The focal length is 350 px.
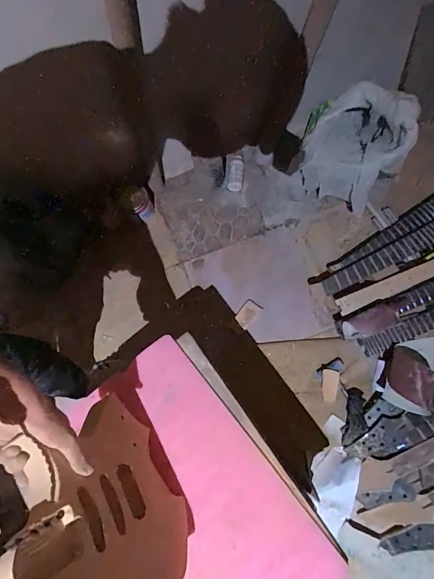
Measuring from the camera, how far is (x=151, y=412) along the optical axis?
0.708 meters

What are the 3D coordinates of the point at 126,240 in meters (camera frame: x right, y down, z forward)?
(-0.311, -0.170, 1.213)

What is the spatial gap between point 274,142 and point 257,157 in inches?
2.77

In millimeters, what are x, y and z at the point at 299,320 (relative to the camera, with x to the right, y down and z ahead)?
(264, 98, 1130)

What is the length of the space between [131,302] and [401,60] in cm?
106.1

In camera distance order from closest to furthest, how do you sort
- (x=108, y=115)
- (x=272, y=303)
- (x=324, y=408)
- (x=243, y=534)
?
(x=243, y=534)
(x=108, y=115)
(x=324, y=408)
(x=272, y=303)

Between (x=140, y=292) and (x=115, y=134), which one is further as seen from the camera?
(x=140, y=292)

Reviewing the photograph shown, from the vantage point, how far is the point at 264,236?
119.2 cm

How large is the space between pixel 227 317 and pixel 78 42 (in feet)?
2.611

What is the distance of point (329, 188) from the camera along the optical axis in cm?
109.3

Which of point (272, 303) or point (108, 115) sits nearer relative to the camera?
point (108, 115)

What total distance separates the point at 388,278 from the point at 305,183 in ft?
1.274

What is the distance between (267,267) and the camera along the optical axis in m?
1.163

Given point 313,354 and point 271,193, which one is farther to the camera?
point 271,193

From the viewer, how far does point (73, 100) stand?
0.878m

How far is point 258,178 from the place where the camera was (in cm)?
120.0

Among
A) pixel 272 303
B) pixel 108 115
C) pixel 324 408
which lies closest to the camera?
pixel 108 115

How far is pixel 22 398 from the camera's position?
420mm

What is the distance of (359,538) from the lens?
963 millimetres

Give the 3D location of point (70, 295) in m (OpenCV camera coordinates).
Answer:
(-0.505, 0.022, 1.220)

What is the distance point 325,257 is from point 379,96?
0.465 m

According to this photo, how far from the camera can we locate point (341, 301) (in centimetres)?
107.0

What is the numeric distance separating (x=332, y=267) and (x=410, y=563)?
2.740 feet
